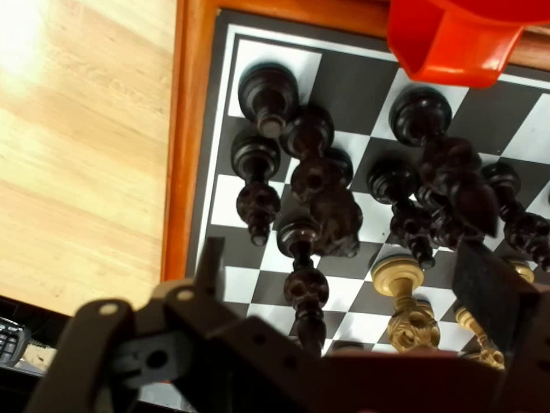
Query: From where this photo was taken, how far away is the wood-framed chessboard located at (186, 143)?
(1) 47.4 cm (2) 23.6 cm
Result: (2)
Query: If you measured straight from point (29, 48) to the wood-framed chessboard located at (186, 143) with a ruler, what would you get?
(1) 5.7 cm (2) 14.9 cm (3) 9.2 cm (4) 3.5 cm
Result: (3)
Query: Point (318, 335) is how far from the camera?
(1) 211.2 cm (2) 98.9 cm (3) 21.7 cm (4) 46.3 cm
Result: (3)
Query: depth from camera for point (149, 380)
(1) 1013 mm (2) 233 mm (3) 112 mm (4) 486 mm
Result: (3)
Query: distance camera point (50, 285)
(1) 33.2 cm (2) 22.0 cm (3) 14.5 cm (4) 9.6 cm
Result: (1)
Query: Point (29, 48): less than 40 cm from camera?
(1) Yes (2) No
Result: (1)
